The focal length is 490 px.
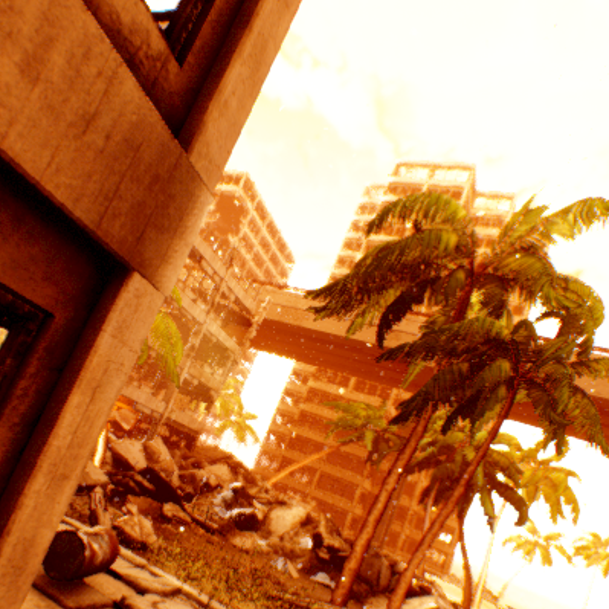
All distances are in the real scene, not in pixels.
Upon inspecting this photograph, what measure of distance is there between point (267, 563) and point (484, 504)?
54.7 feet

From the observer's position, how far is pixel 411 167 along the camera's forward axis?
70518 mm

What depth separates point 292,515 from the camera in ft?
67.0

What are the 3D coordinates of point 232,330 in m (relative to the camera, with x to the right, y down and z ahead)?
(-8.13, 3.09, 53.56)

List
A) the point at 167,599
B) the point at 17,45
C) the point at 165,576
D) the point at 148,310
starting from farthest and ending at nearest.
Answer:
the point at 165,576 → the point at 167,599 → the point at 148,310 → the point at 17,45

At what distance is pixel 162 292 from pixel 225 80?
1.20 meters

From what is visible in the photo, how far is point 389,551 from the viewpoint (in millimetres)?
53429

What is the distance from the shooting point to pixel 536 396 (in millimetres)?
10901

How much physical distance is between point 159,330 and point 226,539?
8226 mm

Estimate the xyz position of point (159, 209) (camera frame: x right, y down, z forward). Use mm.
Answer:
(-745, -466, 2483)

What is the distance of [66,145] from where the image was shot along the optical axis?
193cm

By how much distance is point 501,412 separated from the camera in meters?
11.7

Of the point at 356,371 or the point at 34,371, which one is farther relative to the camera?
the point at 356,371

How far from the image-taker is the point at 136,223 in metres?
2.35

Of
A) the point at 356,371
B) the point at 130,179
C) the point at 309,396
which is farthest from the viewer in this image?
the point at 309,396

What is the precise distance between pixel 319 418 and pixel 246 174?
38551 millimetres

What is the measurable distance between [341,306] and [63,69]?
13.9m

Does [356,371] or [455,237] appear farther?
[356,371]

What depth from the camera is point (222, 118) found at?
284 centimetres

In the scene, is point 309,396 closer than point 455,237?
No

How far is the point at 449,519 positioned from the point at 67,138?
6447 centimetres

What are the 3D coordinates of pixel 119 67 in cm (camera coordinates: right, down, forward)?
(-79, -98, 213)

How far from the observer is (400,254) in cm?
1314
